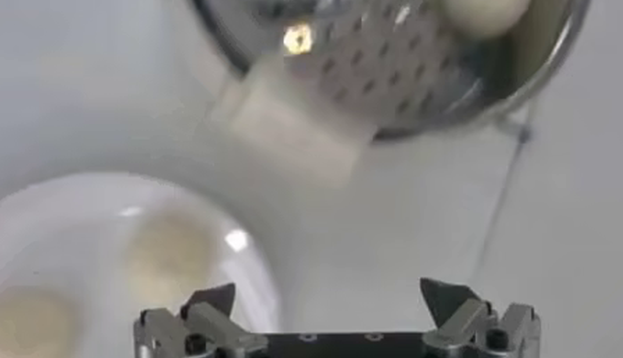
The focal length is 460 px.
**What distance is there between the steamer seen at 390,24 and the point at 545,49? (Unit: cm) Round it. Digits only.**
11

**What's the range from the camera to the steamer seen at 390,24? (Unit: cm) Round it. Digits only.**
35

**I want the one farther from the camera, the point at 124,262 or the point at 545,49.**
point at 124,262

